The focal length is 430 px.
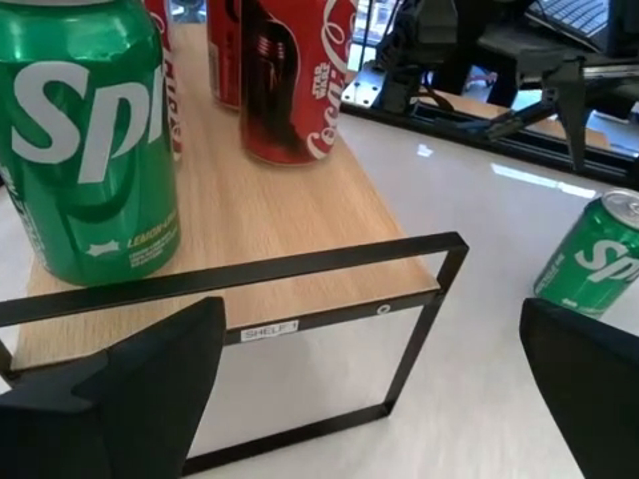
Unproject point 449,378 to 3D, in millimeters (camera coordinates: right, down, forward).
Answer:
(107, 115, 353)

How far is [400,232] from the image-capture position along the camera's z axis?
25.3cm

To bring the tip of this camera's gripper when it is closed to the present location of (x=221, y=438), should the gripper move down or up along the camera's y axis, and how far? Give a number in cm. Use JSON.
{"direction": "down", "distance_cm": 11.8}

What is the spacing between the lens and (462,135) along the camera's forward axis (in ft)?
2.068

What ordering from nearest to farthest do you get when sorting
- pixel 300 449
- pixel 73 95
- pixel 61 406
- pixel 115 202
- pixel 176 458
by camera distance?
pixel 61 406, pixel 176 458, pixel 73 95, pixel 115 202, pixel 300 449

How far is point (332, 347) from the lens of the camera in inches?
14.19

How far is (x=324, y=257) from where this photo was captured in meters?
0.186

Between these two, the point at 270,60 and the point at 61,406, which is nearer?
the point at 61,406

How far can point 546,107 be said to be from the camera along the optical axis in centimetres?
58.8

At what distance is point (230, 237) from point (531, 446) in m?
0.273

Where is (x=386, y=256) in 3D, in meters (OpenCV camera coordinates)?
(0.030, 0.007, 0.192)

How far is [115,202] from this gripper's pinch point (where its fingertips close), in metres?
0.109

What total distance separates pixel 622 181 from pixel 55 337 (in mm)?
703

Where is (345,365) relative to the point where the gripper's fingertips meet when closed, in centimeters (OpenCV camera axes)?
(1.1, 8.2, 24.1)

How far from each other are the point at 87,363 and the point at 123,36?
11.1cm

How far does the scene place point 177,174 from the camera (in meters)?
0.269

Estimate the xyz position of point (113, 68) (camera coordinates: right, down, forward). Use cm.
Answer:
(-6.5, -5.4, 13.7)

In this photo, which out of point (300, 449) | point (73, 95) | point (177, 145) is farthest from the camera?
point (300, 449)

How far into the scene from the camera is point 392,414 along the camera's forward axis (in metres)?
0.325

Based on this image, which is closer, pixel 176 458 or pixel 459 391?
pixel 176 458

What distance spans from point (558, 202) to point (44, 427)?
2.034ft

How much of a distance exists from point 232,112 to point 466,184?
35.1cm

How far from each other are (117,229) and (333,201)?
0.434ft

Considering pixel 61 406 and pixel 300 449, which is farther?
pixel 300 449

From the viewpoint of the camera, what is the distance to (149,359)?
0.242 feet

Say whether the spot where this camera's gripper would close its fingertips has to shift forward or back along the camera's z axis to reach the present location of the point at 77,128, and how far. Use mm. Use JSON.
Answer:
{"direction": "forward", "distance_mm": 31}

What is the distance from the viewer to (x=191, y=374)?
8.9cm
